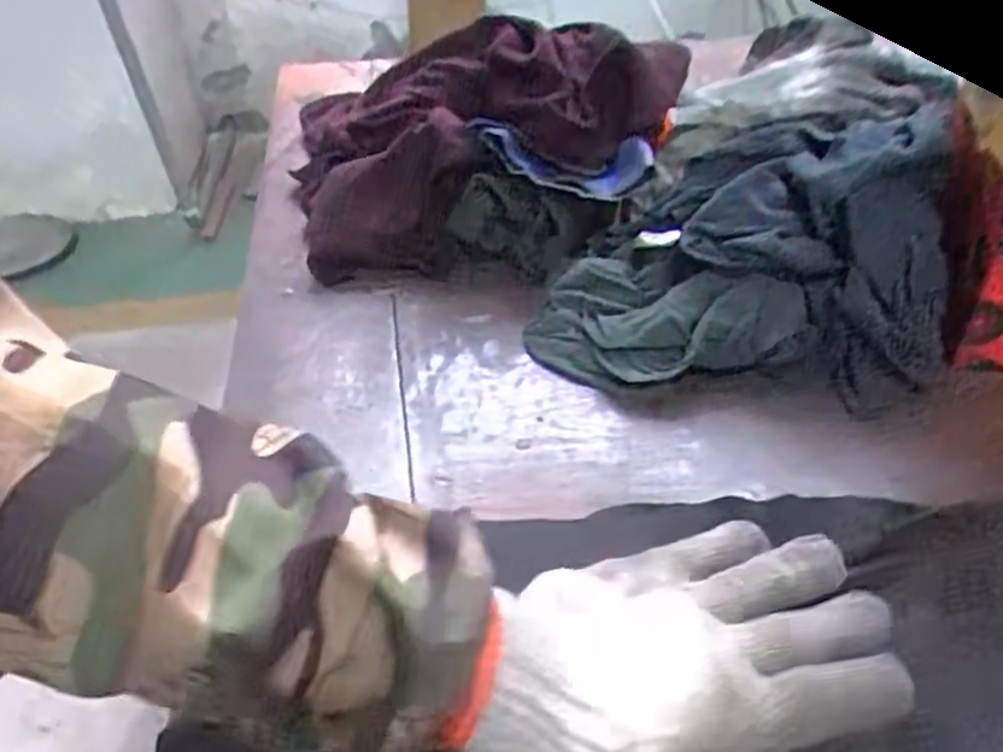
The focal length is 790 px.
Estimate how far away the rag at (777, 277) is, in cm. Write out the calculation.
Opposite edges: (534, 316), (970, 313)
Physical size ~ 27.4 cm
Size in the image = sqrt((970 - 534)**2 + (316 - 313)**2) = 436 px
Distance = focal length * physical size / size in the image = 790 * 27.4 / 436 = 49.6 cm
